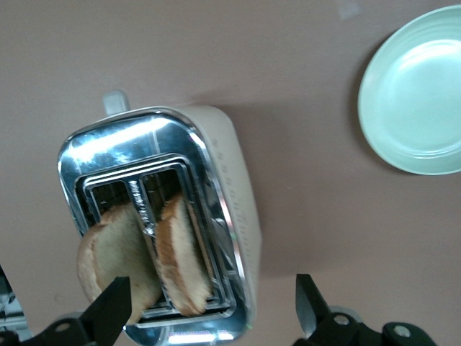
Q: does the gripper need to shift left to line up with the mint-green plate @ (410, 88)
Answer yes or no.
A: No.
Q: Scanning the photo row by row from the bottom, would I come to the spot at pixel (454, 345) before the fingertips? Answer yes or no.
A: Yes.
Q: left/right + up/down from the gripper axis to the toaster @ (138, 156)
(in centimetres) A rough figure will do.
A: Left 7 centimetres and up 7 centimetres.
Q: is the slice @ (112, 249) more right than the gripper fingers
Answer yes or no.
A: No.
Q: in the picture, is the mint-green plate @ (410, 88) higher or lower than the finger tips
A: Higher.
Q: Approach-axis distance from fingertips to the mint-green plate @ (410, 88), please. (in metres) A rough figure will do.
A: Approx. 0.21 metres.
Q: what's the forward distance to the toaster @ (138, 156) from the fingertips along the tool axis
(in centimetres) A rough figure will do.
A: Approx. 8 centimetres.
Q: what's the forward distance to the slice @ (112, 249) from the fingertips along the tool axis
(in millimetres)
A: Approx. 82 millimetres.
